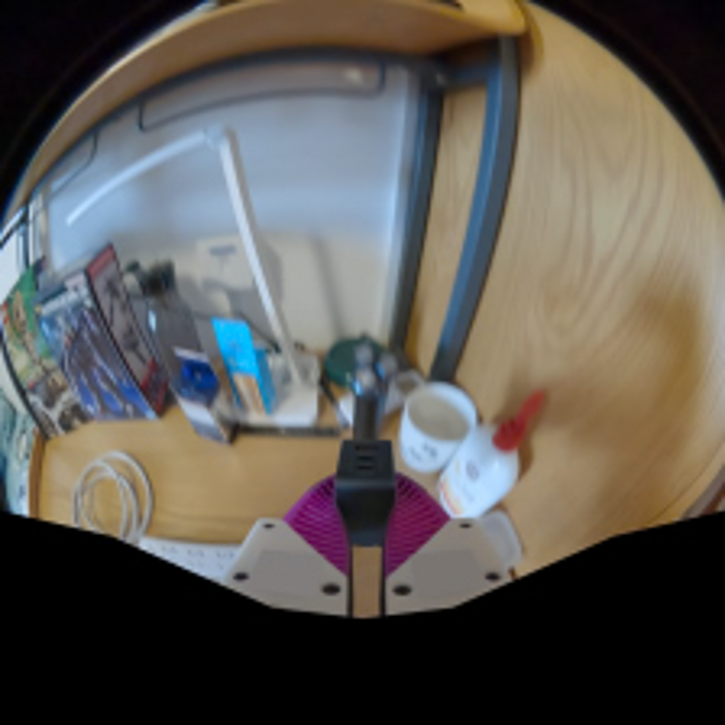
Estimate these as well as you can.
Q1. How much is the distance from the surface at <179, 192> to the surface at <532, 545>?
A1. 699 mm

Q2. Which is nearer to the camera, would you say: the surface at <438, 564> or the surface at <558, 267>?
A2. The surface at <438, 564>

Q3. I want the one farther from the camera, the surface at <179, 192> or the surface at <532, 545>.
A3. The surface at <179, 192>

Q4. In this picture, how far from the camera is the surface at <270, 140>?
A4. 309 mm

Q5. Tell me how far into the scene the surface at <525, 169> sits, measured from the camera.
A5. 187 mm

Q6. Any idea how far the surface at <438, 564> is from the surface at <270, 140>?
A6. 492 mm

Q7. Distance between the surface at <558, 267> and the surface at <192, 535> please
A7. 507 mm

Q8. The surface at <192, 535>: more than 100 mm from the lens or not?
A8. Yes

